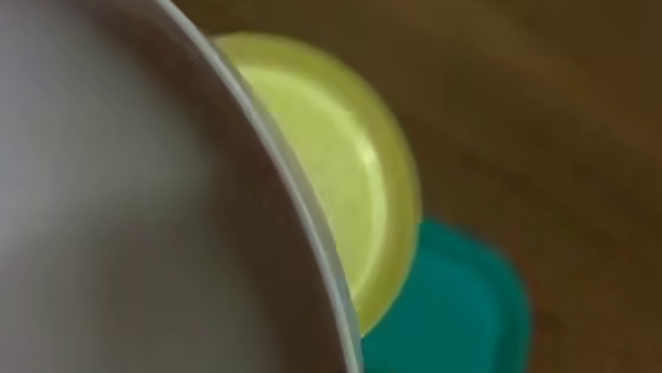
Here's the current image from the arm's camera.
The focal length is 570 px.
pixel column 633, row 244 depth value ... 45.8 cm
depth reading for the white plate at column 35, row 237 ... 12.3 cm
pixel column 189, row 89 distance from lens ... 10.5 cm
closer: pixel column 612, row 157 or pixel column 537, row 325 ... pixel column 537, row 325
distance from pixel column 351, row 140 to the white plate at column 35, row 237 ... 24.1 cm
